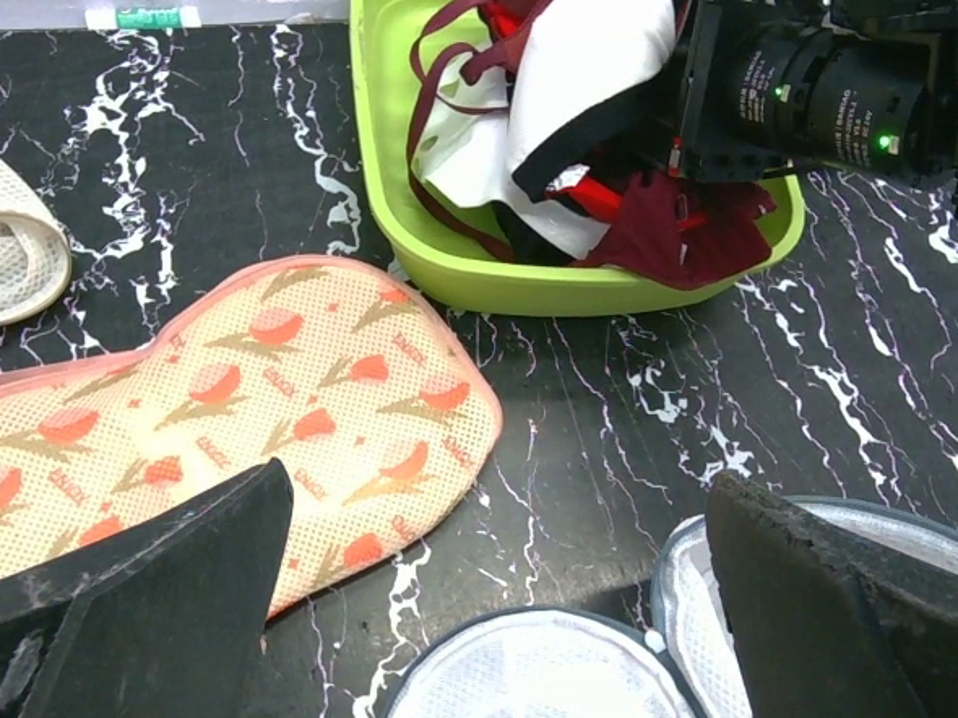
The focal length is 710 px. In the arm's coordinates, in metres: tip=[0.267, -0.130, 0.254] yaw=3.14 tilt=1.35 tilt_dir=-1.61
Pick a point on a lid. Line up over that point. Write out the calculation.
Lid: at (538, 697)
Where the gripper would land: (420, 645)
Error right in the picture ≈ 0.050 m
Error up in the picture ≈ -0.028 m
Picture right, in the arm's axes = (cos(yaw), sin(yaw)) = (cos(3.14), sin(3.14)) = (-1.000, 0.002)
Picture up, in the arm's axes = (-sin(yaw), cos(yaw)) = (-0.002, -1.000)
Move = error right × picture right + error up × picture up = 0.050 × (-1.000, 0.002) + (-0.028) × (-0.002, -1.000) = (-0.050, 0.028) m
Target = tip + move = (0.267, -0.130) + (-0.050, 0.028) = (0.217, -0.102) m
Length of the move = √((-0.050)² + 0.028²) = 0.057 m
Lined up already (within 0.02 m)? 0.057 ≥ 0.02, so no
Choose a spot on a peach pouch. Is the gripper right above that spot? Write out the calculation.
Peach pouch: at (307, 372)
Where the gripper would land: (420, 645)
Error right in the picture ≈ -0.073 m
Error up in the picture ≈ 0.140 m
Picture right, in the arm's axes = (cos(yaw), sin(yaw)) = (cos(3.14), sin(3.14)) = (-1.000, 0.002)
Picture up, in the arm's axes = (-sin(yaw), cos(yaw)) = (-0.002, -1.000)
Move = error right × picture right + error up × picture up = -0.073 × (-1.000, 0.002) + 0.140 × (-0.002, -1.000) = (0.073, -0.140) m
Target = tip + move = (0.267, -0.130) + (0.073, -0.140) = (0.340, -0.270) m
Length of the move = √(0.073² + (-0.140)²) = 0.158 m
Lined up (within 0.02 m)? 0.158 ≥ 0.02, so no
